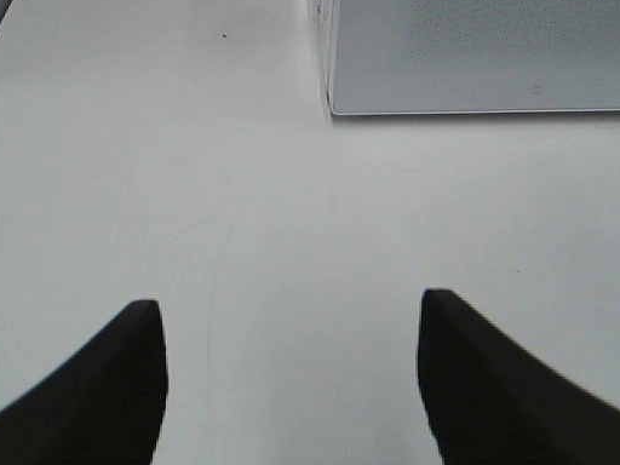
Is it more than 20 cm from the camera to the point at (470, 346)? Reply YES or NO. NO.
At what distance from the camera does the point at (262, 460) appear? 33.9 cm.
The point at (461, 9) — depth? 43.6 cm.
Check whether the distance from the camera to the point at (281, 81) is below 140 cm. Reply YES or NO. YES.
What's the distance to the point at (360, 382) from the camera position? 37.1 cm.
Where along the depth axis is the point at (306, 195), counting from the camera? 47.2 cm.
